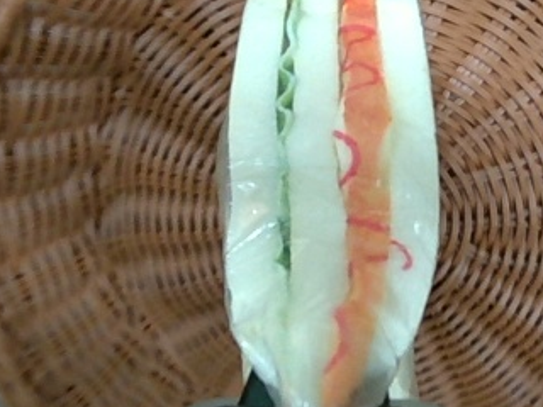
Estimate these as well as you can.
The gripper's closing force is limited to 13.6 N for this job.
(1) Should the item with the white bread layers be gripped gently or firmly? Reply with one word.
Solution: gently
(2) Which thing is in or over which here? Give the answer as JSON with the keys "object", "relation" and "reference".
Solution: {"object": "sandwich", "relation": "in or over", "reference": "wicker basket"}
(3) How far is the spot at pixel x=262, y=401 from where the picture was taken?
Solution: 13.5 centimetres
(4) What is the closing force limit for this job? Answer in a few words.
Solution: 13.6 N
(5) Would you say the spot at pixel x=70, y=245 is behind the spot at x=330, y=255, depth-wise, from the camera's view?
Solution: yep
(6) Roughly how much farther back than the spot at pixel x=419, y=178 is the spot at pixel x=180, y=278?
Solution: 13.1 centimetres
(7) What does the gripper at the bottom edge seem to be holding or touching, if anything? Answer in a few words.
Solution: the end of the wrapped sandwich
